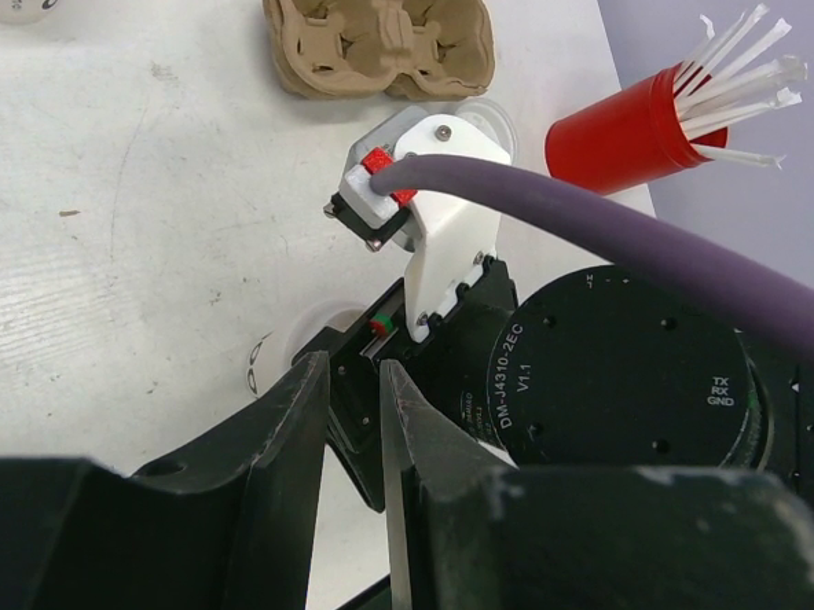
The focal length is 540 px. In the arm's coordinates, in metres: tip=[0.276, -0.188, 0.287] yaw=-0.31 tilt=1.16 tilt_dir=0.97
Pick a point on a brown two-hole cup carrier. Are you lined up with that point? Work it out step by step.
Brown two-hole cup carrier: at (351, 35)
Going straight down, the gripper lands at: (353, 367)
Gap right in the picture ≈ 0.124 m
Gap up in the picture ≈ 0.299 m
Picture right, in the arm's axes = (cos(yaw), sin(yaw)) = (cos(-0.31), sin(-0.31)) = (0.952, -0.305)
Picture up, in the arm's axes = (-sin(yaw), cos(yaw)) = (0.305, 0.952)
Move = gap right * picture right + gap up * picture up = 0.124 * (0.952, -0.305) + 0.299 * (0.305, 0.952) = (0.209, 0.247) m
Target = tip + move = (0.276, -0.188) + (0.209, 0.247) = (0.485, 0.059) m
Distance to move = sqrt(0.209^2 + 0.247^2) = 0.324 m
Lined up (within 0.02 m)? 0.324 >= 0.02, so no
